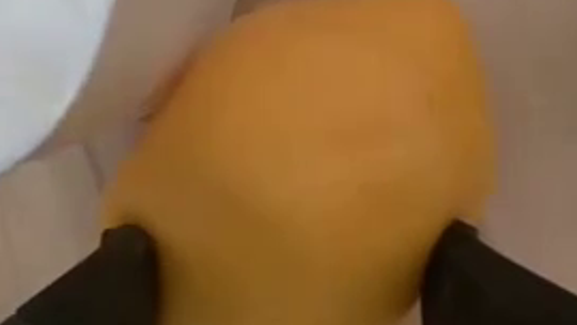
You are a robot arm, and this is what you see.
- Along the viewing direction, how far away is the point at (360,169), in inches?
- It's roughly 3.6 in from the lens.
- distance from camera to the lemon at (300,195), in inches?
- I'd estimate 3.6 in.
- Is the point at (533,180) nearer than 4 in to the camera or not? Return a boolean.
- false
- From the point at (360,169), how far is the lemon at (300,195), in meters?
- Just about 0.009 m.
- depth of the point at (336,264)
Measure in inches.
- That's 3.6 in.
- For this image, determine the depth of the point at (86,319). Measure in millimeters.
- Close to 73 mm.
